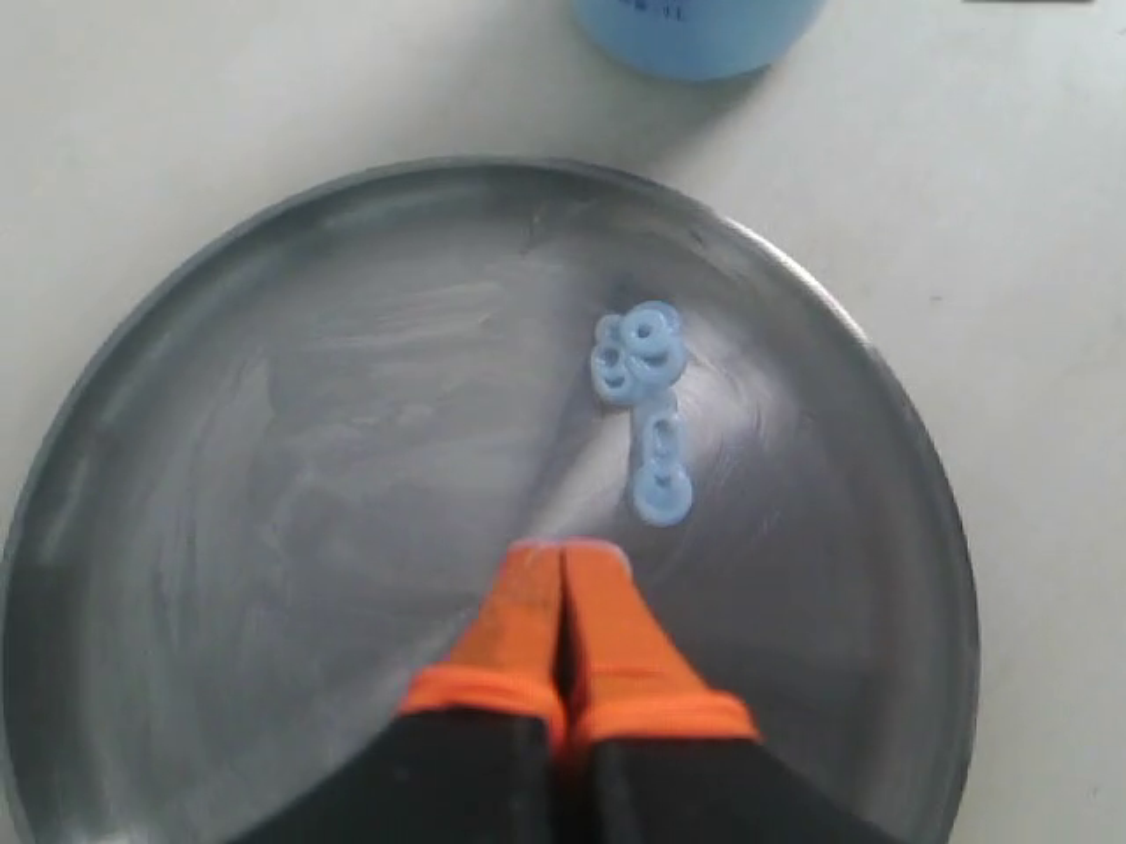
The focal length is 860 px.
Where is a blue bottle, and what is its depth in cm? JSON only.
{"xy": [674, 39], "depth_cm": 24.2}
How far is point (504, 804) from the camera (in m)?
0.062
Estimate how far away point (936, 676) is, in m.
0.230
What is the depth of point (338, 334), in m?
0.263
